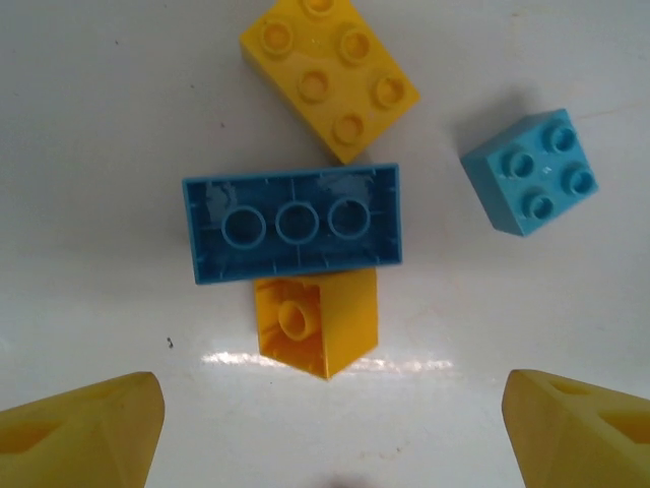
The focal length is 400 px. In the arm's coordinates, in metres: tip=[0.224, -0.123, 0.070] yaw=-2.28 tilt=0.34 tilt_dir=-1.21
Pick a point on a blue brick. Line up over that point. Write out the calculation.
Blue brick: at (291, 223)
Spot straight below the gripper: (315, 342)
Offset right in the image ≈ -0.006 m
Offset up in the image ≈ 0.036 m
Image right, in the arm's axes = (cos(yaw), sin(yaw)) = (cos(-2.28), sin(-2.28)) = (-0.651, -0.759)
Image up, in the arm's axes = (-sin(yaw), cos(yaw)) = (0.759, -0.651)
Move = offset right * image right + offset up * image up = -0.006 * (-0.651, -0.759) + 0.036 * (0.759, -0.651) = (0.031, -0.019) m
Goal = tip + move = (0.224, -0.123) + (0.031, -0.019) = (0.255, -0.142) m
Distance to move = sqrt(0.031^2 + (-0.019)^2) = 0.036 m
Lined up already (within 0.02 m)? 0.036 >= 0.02, so no
